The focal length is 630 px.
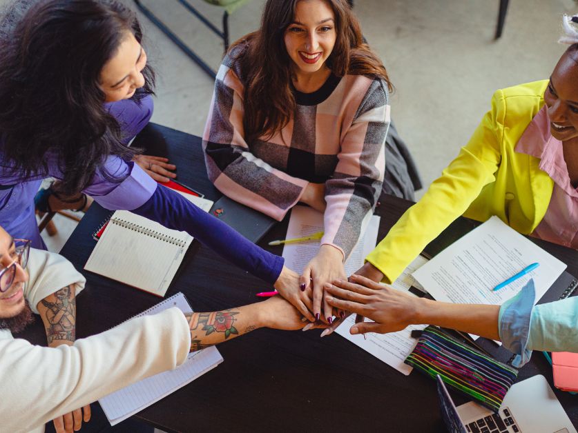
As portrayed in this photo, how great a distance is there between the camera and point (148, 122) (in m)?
1.97

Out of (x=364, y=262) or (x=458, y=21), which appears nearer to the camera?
(x=364, y=262)

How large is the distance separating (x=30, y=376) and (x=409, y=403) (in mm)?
794

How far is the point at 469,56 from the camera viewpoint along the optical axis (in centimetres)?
335

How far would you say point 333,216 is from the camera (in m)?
1.67

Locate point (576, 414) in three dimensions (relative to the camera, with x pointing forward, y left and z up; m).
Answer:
(1.35, -0.63, -0.44)

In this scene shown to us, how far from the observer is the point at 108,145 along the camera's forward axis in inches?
59.3

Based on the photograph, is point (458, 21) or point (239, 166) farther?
point (458, 21)

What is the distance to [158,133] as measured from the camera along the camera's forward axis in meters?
1.94

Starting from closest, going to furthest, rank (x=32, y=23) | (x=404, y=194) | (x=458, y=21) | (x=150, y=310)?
(x=32, y=23), (x=150, y=310), (x=404, y=194), (x=458, y=21)

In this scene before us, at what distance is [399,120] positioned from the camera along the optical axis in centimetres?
311

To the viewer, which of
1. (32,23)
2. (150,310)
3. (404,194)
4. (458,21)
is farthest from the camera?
(458,21)

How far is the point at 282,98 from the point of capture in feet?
5.72

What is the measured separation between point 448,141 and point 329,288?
5.53ft

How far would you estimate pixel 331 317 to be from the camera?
1.55m

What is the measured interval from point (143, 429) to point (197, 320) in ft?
1.58

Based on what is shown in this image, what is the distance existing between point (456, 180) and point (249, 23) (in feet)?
7.26

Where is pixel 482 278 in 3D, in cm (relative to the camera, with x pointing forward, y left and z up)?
(156, -49, -16)

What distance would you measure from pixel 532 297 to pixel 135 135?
1.23 metres

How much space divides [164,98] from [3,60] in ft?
6.31

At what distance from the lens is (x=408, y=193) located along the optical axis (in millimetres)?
2103

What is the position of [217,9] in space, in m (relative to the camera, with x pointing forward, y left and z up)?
(3.63, 0.40, 1.17)

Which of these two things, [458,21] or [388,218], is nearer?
[388,218]
